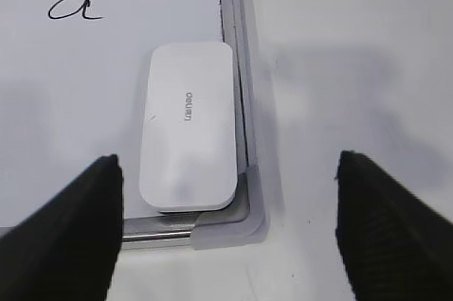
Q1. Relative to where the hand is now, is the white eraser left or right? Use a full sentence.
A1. The white eraser is positioned to the gripper's left.

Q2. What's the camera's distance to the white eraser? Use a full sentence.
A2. The white eraser has a depth from the camera of 31.5 centimeters.

